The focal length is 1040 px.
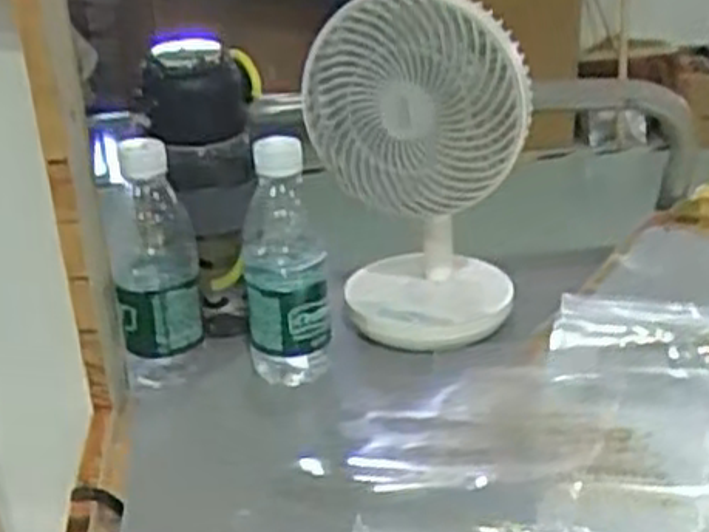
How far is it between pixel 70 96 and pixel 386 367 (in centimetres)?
29.0

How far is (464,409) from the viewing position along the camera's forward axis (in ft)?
2.270

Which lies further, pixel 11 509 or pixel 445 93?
pixel 11 509

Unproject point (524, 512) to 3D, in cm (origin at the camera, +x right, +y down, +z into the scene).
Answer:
(9.7, 14.0, 58.0)

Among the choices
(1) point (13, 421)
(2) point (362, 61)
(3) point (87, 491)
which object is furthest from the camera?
(1) point (13, 421)

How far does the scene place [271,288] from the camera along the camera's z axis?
73.9 cm

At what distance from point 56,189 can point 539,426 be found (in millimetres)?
337

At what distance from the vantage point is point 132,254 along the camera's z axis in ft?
2.431

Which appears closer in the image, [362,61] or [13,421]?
[362,61]

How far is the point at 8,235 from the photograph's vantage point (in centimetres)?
72.1

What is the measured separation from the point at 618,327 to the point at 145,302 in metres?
0.338

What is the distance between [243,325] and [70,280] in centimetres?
17.8

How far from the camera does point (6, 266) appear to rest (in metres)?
0.739

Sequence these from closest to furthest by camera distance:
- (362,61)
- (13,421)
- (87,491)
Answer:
(87,491), (362,61), (13,421)

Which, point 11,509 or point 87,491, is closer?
point 87,491

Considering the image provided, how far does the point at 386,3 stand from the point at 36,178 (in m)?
0.250

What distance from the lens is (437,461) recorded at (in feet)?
2.115

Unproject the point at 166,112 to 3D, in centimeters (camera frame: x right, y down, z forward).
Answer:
(-13.3, -10.9, 76.6)

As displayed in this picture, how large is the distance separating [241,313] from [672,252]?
1.222ft

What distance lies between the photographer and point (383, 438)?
68.7cm

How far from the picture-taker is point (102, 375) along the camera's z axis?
73.5 centimetres

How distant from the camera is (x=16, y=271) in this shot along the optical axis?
0.734 m

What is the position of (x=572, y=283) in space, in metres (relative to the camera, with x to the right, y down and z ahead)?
(0.178, 0.014, 0.841)
